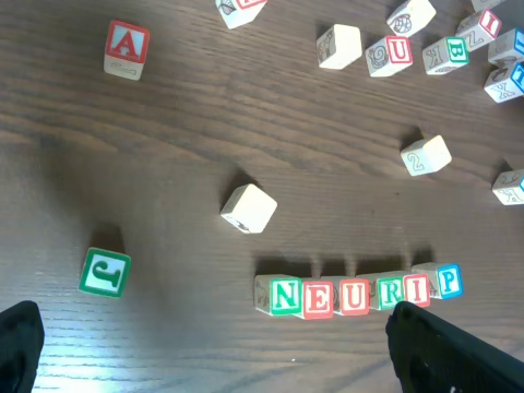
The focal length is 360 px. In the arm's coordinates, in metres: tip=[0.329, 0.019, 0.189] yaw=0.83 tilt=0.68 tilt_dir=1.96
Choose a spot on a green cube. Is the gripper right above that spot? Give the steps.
Green cube: pixel (106, 266)
Spot straight below the gripper: (128, 273)
Gap right in the image ≈ -0.019 m
Gap up in the image ≈ 0.007 m
Image right, in the arm's axes = (cos(yaw), sin(yaw)) = (cos(0.83), sin(0.83)) = (0.675, 0.738)
Image up, in the arm's axes = (-sin(yaw), cos(yaw)) = (-0.738, 0.675)
Move = gap right * image right + gap up * image up = -0.019 * (0.675, 0.738) + 0.007 * (-0.738, 0.675) = (-0.018, -0.009) m
Target = tip + move = (0.329, 0.019) + (-0.018, -0.009) = (0.311, 0.010) m
Distance to move = sqrt((-0.018)^2 + (-0.009)^2) = 0.02012 m
Lined up (within 0.02 m)? 0.02012 >= 0.02, so no
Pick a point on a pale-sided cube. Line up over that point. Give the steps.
Pale-sided cube: pixel (338, 44)
Spot straight below the gripper: (128, 273)
Gap right in the image ≈ 0.181 m
Gap up in the image ≈ 0.213 m
Image right, in the arm's axes = (cos(yaw), sin(yaw)) = (cos(0.83), sin(0.83)) = (0.675, 0.738)
Image up, in the arm's axes = (-sin(yaw), cos(yaw)) = (-0.738, 0.675)
Move = gap right * image right + gap up * image up = 0.181 * (0.675, 0.738) + 0.213 * (-0.738, 0.675) = (-0.035, 0.277) m
Target = tip + move = (0.329, 0.019) + (-0.035, 0.277) = (0.294, 0.296) m
Distance to move = sqrt((-0.035)^2 + 0.277^2) = 0.279 m
Lined up to begin with (within 0.02 m)? 0.279 >= 0.02, so no
